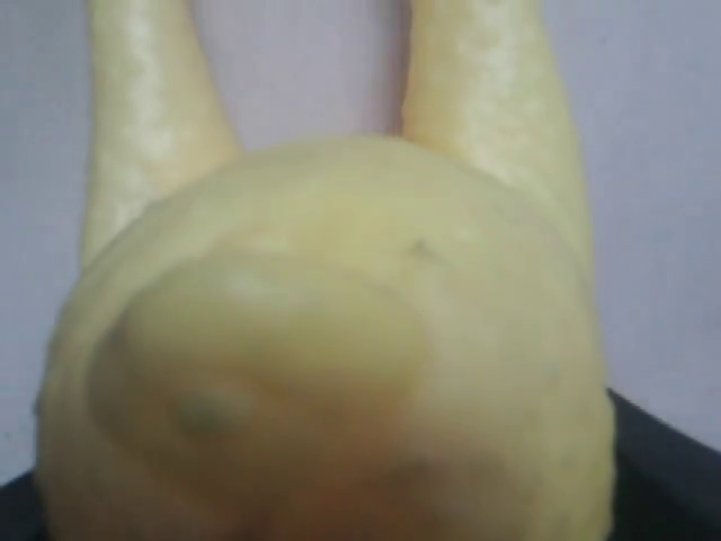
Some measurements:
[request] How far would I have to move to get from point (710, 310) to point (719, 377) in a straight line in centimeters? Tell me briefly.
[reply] Going straight from point (710, 310) to point (719, 377) covers 2.1 cm.
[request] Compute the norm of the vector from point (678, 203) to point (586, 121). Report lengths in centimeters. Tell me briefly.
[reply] Between point (678, 203) and point (586, 121), the distance is 3.3 cm.
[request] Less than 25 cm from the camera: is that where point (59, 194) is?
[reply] yes
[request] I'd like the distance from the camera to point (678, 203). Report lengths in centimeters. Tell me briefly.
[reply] From the viewpoint of this photo, point (678, 203) is 14.1 cm away.
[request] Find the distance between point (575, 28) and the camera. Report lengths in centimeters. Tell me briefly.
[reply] Point (575, 28) is at a depth of 12.9 cm.
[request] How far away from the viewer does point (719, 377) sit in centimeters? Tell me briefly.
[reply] The camera sees point (719, 377) at a depth of 15.6 cm.
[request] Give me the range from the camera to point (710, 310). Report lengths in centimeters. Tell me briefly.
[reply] Point (710, 310) has a depth from the camera of 15.0 cm.
